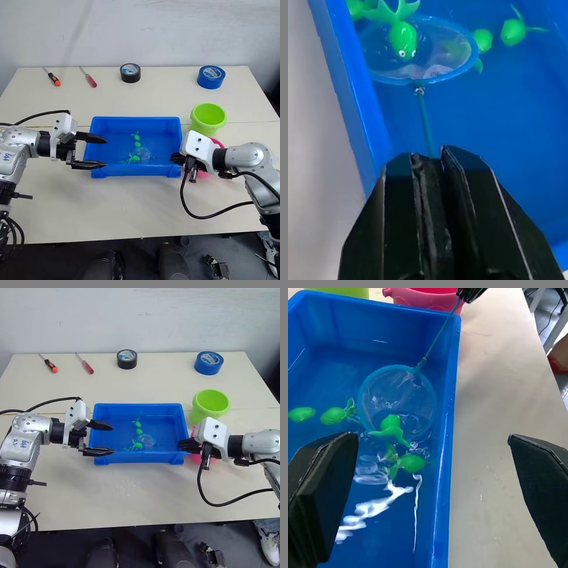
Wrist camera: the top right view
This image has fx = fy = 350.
The point at <303, 197> is how far from the camera, in inches? Reply in plain English.
The depth is 7.8 inches.
Could you estimate how far the point at <401, 18> is from the camera, in inches? Reply in plain English.
Maybe 8.2 inches.
Which one's nearer, the point at <307, 153> or the point at <469, 189>? Reply in plain English.
The point at <469, 189> is closer to the camera.
Which is the closer of the two, the point at <458, 205> or the point at <474, 55>? Reply in plain English.
The point at <458, 205> is closer.
Let me know the depth of the point at <297, 216>. Report lengths in inches. Reply in plain English.
Maybe 7.6 inches.
Please compute the straight-line distance between the point at <307, 153> and the point at <474, 55>. Report lengths in inches. Reply in plain English.
About 4.6 inches apart.
need distance the point at <303, 197> to the point at <469, 189>
Report lengths in inches. Reply in plain English.
6.0 inches or so.
